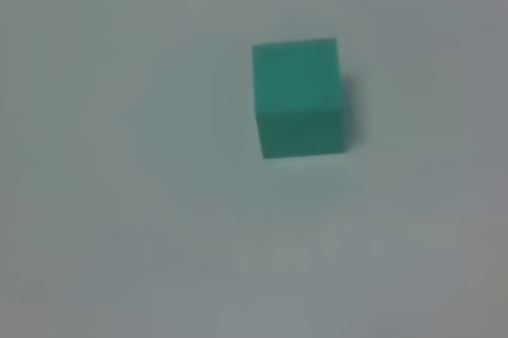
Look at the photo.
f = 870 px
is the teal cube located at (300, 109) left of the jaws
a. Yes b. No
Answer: b. No
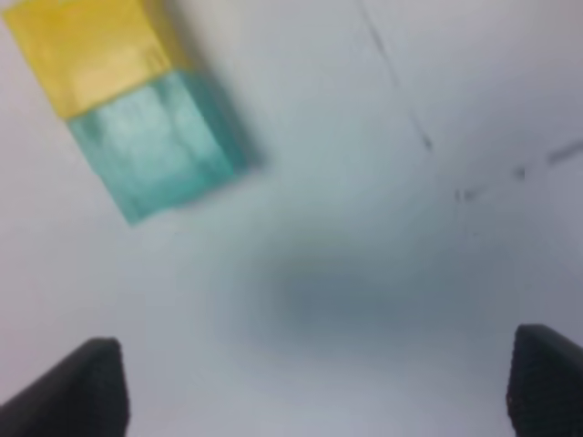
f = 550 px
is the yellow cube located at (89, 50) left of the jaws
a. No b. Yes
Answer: b. Yes
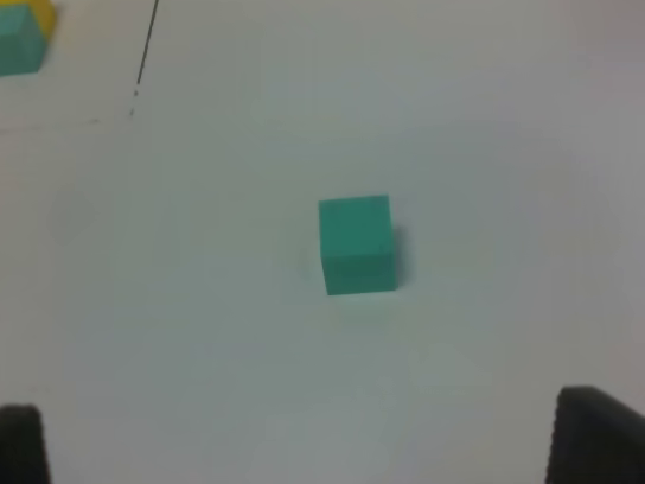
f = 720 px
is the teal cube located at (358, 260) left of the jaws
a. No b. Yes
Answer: a. No
